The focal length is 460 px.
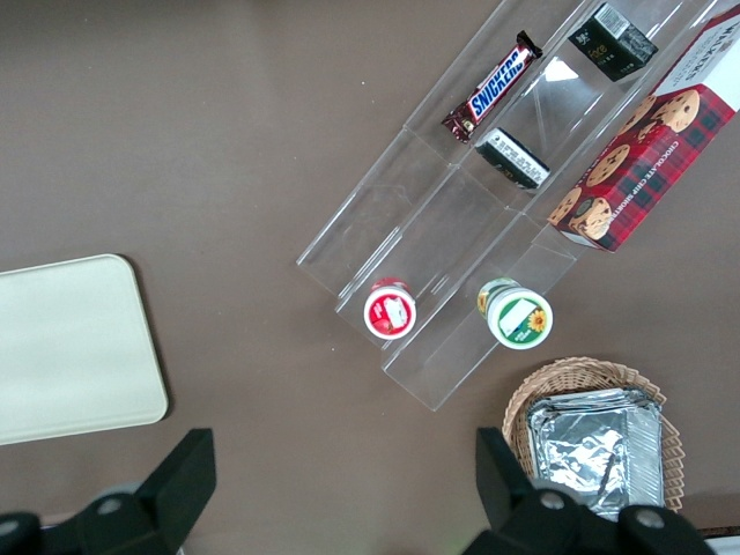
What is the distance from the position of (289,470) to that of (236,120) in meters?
0.503

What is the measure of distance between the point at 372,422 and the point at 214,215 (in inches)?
14.48

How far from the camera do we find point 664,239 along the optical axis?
1.969 feet

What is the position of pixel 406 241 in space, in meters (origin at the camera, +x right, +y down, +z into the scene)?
(0.039, -0.044, 0.616)

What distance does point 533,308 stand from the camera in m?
0.392

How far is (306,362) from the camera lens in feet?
2.150

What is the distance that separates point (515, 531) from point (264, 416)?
0.635m

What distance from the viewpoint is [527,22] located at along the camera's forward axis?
557mm

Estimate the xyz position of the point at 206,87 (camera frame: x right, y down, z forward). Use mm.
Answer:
(-219, -240, 593)

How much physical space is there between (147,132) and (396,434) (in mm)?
537

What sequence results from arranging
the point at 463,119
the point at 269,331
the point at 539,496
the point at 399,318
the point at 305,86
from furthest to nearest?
the point at 269,331 > the point at 305,86 > the point at 463,119 > the point at 399,318 > the point at 539,496

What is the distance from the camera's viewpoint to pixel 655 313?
0.623 m

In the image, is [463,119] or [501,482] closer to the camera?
[501,482]

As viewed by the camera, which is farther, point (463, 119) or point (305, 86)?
point (305, 86)

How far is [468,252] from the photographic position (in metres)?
0.617

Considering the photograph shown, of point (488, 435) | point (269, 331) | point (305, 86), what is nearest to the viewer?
point (488, 435)

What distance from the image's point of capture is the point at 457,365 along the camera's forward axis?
594 mm

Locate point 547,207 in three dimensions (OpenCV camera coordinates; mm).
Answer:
(217, -85, 585)

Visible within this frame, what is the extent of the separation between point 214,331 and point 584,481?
1.786ft

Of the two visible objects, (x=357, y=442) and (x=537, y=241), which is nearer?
(x=537, y=241)

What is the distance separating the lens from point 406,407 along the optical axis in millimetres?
661

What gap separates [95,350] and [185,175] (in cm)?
29.1

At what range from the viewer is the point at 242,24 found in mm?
578
